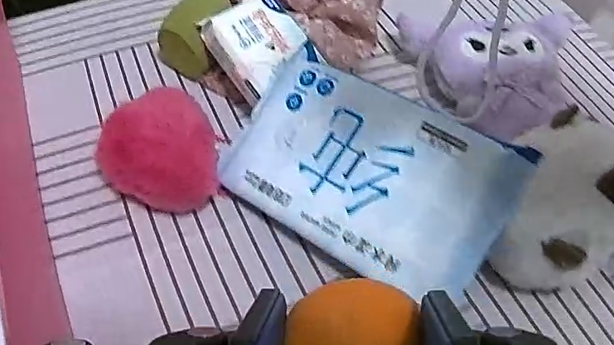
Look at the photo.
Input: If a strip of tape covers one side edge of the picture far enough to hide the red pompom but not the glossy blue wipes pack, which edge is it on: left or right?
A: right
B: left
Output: B
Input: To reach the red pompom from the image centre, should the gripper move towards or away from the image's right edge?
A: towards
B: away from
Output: B
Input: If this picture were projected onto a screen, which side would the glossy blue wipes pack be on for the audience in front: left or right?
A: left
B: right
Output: B
